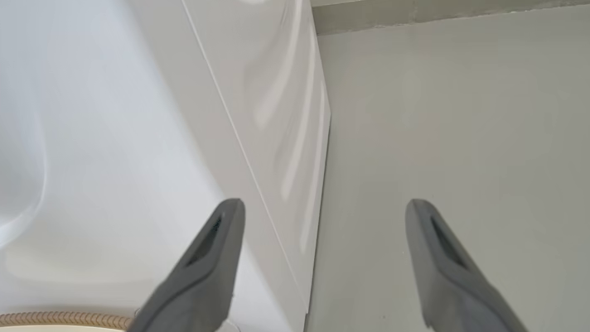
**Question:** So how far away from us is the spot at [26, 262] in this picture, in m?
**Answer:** about 0.373 m

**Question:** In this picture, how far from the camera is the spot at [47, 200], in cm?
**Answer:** about 29.4 cm

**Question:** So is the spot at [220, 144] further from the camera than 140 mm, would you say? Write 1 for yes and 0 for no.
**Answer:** 1

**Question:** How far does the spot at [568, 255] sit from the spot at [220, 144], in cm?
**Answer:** about 44.2 cm

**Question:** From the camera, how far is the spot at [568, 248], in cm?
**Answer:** about 47.7 cm

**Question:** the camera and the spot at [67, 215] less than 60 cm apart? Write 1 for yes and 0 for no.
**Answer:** 1

